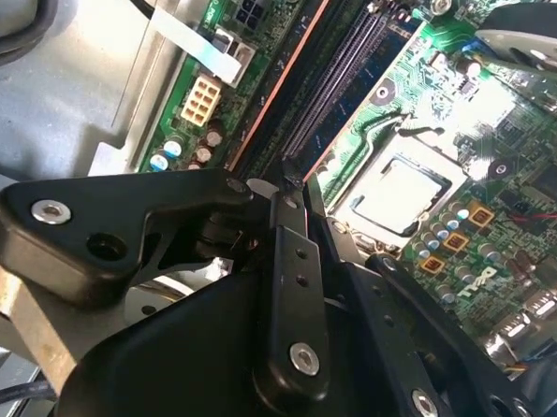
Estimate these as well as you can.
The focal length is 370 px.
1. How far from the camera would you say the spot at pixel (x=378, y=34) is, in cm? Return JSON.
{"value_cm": 14.4}
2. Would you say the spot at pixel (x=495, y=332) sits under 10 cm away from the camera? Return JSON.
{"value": false}
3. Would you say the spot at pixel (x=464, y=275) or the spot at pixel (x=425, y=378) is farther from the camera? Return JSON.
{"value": "spot at pixel (x=464, y=275)"}
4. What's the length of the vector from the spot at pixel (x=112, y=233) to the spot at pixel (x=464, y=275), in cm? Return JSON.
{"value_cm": 20.2}
